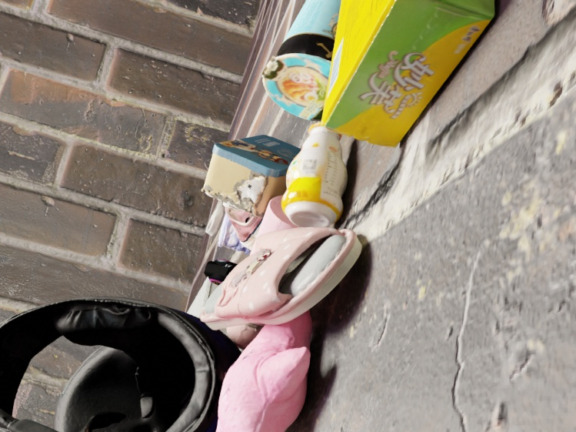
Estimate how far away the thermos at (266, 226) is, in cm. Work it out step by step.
Edge pixels: (280, 195), (230, 337)
Real size across the view: about 18.0 cm
Apparent size = sqrt((280 - 230)^2 + (337 - 195)^2) = 151 px
Focal length: about 710 px
Depth = focal length * real size / apparent size = 710 * 18.0 / 151 = 84.6 cm
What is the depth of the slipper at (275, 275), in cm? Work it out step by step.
Edge pixels: (200, 317), (362, 245)
Real size across the view: about 17.4 cm
Apparent size = sqrt((362 - 200)^2 + (317 - 245)^2) = 177 px
Depth = focal length * real size / apparent size = 710 * 17.4 / 177 = 69.8 cm
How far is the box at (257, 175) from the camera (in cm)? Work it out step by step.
Edge pixels: (210, 158), (284, 186)
Real size across the view: about 9.8 cm
Apparent size = sqrt((284 - 210)^2 + (186 - 158)^2) = 79 px
Depth = focal length * real size / apparent size = 710 * 9.8 / 79 = 88.1 cm
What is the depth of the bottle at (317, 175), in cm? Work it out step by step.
Edge pixels: (322, 125), (303, 227)
Real size across the view: about 10.5 cm
Apparent size = sqrt((322 - 303)^2 + (227 - 125)^2) = 104 px
Depth = focal length * real size / apparent size = 710 * 10.5 / 104 = 71.7 cm
